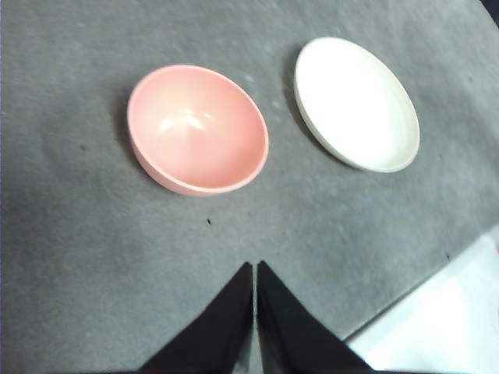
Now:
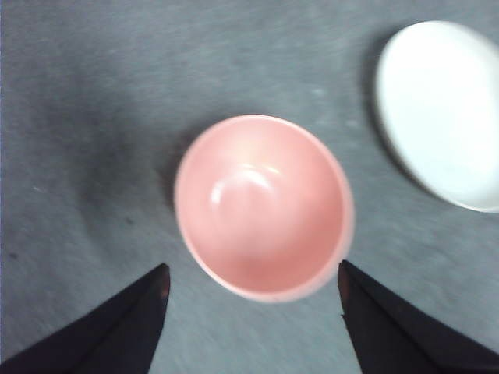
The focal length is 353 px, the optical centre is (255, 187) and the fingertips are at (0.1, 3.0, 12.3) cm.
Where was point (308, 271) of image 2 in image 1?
[232, 182]
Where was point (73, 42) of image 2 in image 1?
[48, 13]
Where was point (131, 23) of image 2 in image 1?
[98, 8]
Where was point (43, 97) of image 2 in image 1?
[18, 47]
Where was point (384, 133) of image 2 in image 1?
[298, 110]
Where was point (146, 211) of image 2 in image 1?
[99, 142]
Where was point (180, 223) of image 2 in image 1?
[131, 132]
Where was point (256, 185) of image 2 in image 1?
[193, 127]
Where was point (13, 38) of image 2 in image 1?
out of view
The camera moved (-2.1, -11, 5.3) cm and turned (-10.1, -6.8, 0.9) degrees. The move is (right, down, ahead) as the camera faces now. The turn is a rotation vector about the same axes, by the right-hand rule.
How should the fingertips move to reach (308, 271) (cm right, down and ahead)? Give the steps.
Same point in image 1: (232, 182)
Lens distortion: small
Corrected for the turn = (232, 182) rotated by (10.1, 6.8, -0.9) degrees = (273, 119)
Shift in y = 119 − 271 = -152 px
Pixels from centre = 119 − 187 = -68 px
Depth = (focal length × move down − pixels from centre × move ahead) / shift = (353 × (-11) − (-68) × 5.3) / (-152) = (-3883 − (-360.4)) / (-152) = -3522.6 / (-152) = 23.2 cm
Right of the camera = (x − centre x) × depth / focal length = (308 − 255) × 23.2 / 353 = 3.5 cm
Down from the camera = (y − centre y) × depth / focal length = (271 − 187) × 23.2 / 353 = 5.5 cm
Offset = (right, down, depth) − fingertips = (3.5, 5.5, 23.2) − (0.1, 3.0, 12.3) = (3.4, 2.5, 10.9) cm
Would the fingertips close on that exact spot? no
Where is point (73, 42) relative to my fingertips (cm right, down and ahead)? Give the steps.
Same point in image 1: (48, 13)
Lens distortion: small
Corrected for the turn = (48, 13) rotated by (10.1, 6.8, -0.9) degrees = (79, -55)
Shift in y = -55 − 42 = -97 px
Pixels from centre = -55 − 187 = -242 px
Depth = (focal length × move down − pixels from centre × move ahead) / shift = (353 × (-11) − (-242) × 5.3) / (-97) = (-3883 − (-1282.6)) / (-97) = -2600.4 / (-97) = 26.8 cm
Right of the camera ≈ -13.7 cm
Down from the camera ≈ -10.9 cm
Offset = (right, down, depth) − fingertips = (-13.7, -10.9, 26.8) − (0.1, 3.0, 12.3) = (-13.8, -13.9, 14.5) cm
Would the fingertips close on that exact spot? no
